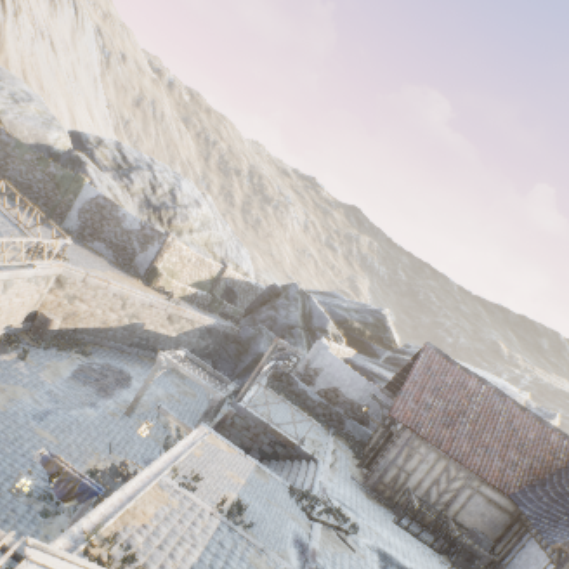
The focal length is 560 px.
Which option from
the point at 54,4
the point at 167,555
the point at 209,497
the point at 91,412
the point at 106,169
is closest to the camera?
the point at 167,555

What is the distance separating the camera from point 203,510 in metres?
11.7

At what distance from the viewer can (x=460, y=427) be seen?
21.6 meters

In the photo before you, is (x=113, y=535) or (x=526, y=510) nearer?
(x=113, y=535)

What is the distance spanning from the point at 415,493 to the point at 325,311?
22.4 metres

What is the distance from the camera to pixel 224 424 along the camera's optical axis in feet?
70.0

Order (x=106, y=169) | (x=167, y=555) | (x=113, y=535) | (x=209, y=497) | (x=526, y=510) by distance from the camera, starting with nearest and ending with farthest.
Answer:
(x=113, y=535), (x=167, y=555), (x=209, y=497), (x=526, y=510), (x=106, y=169)

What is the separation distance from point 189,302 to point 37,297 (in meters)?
13.1

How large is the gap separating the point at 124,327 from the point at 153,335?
2406 millimetres

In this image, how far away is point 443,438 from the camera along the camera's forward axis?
21024 mm

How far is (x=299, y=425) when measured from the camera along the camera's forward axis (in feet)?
78.0

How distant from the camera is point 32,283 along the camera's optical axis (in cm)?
2217

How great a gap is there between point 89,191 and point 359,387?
62.7 feet

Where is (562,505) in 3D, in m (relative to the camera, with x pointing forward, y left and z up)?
(18.41, -9.35, -7.57)

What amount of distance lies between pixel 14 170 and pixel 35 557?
3008cm

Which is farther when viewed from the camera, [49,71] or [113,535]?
[49,71]

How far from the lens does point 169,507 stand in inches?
431

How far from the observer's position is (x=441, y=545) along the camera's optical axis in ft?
62.0

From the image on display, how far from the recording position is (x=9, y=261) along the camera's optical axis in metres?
19.5

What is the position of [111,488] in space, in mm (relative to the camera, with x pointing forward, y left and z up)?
(14894, 4963, -5888)

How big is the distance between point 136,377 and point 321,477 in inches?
485

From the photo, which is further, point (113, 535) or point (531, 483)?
point (531, 483)

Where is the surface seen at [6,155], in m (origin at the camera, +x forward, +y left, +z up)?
(32.55, 16.13, 7.16)
